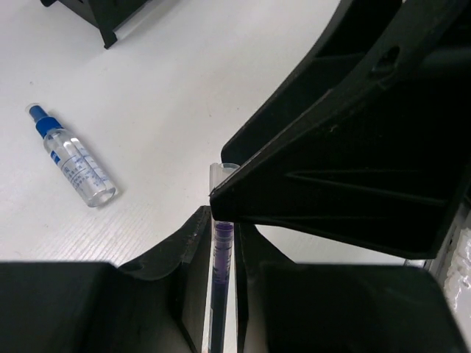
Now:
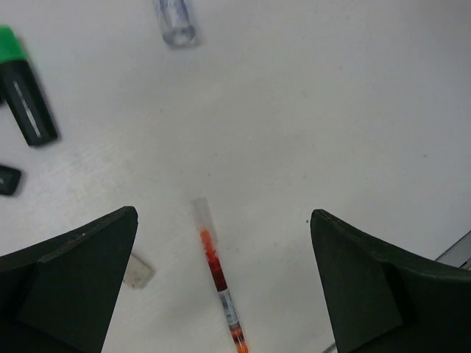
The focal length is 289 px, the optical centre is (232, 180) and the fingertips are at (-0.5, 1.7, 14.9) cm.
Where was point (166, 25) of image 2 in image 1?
[87, 198]
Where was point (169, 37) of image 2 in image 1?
[93, 203]
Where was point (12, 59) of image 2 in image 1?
out of view
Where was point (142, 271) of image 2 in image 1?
out of view
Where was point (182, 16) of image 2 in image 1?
[98, 184]
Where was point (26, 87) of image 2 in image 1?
out of view
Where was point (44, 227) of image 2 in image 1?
out of view
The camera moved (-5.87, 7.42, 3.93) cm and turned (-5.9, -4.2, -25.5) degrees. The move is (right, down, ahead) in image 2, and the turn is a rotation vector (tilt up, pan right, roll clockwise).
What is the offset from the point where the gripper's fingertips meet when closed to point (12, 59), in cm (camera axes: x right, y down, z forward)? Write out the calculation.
Match in image 1: out of view, so can't triangulate
Estimated depth ≈ 23.6 cm
Right of the camera ≈ -18.3 cm
Down from the camera ≈ -10.1 cm
Offset = (right, down, depth) - fingertips = (-18.3, -10.1, 23.6) - (-0.5, 1.7, 14.9) = (-17.8, -11.8, 8.7) cm
Between the fingers? no
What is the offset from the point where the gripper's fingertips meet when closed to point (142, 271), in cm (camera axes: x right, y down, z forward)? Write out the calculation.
Match in image 1: out of view, so can't triangulate
Estimated depth ≈ 23.8 cm
Right of the camera = (x - centre x) × depth / focal length = (142 - 232) × 23.8 / 289 = -7.4 cm
Down from the camera = (y - centre y) × depth / focal length = (271 - 180) × 23.8 / 289 = 7.5 cm
Offset = (right, down, depth) - fingertips = (-7.4, 7.5, 23.8) - (-0.5, 1.7, 14.9) = (-6.9, 5.8, 8.9) cm
Between the fingers? no
